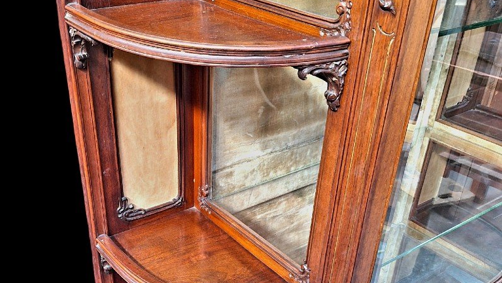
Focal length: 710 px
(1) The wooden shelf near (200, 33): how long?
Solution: 43 centimetres.
